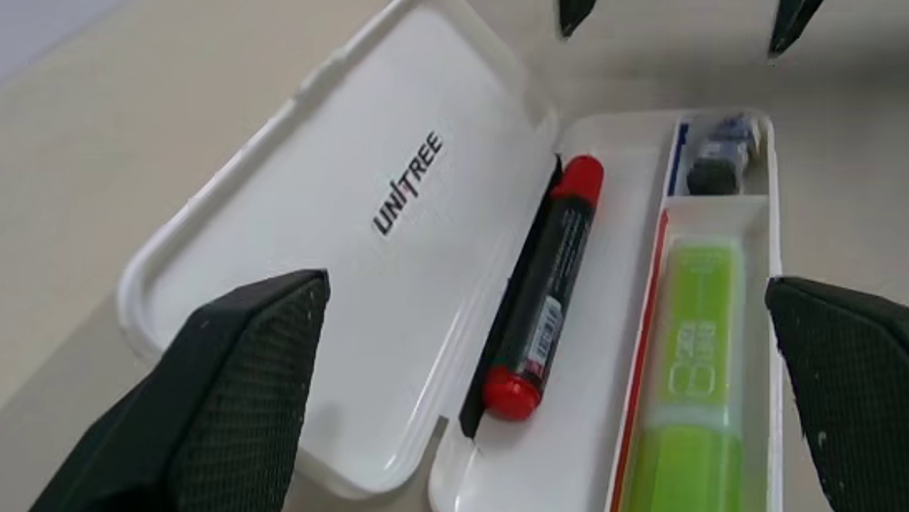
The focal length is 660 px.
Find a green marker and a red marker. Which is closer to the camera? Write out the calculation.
Green marker: pixel (693, 391), depth ≈ 17.1 cm
Red marker: pixel (540, 288), depth ≈ 21.0 cm
Depths: 17.1 < 21.0
Closer: green marker
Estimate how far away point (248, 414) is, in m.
0.071
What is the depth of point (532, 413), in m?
0.196
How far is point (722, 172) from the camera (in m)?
0.244
